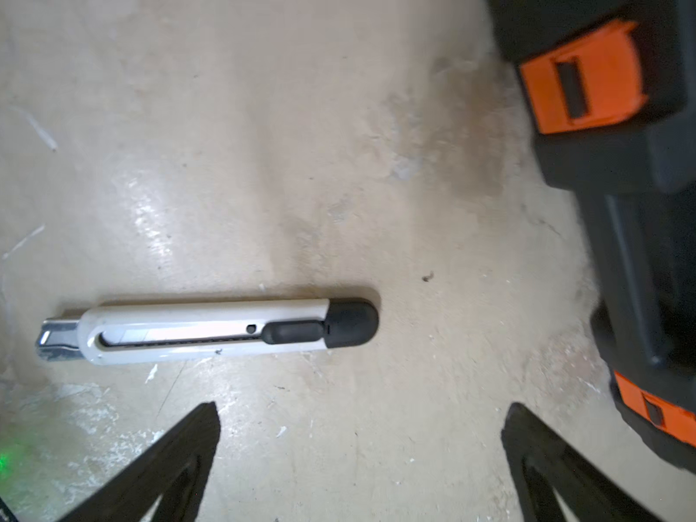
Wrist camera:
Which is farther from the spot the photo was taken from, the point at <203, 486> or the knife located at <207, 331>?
knife located at <207, 331>
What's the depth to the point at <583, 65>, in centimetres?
11.4
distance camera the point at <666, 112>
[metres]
0.107
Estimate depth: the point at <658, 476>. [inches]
12.0
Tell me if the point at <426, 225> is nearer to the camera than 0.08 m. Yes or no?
No
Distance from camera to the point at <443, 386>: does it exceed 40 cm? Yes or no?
No
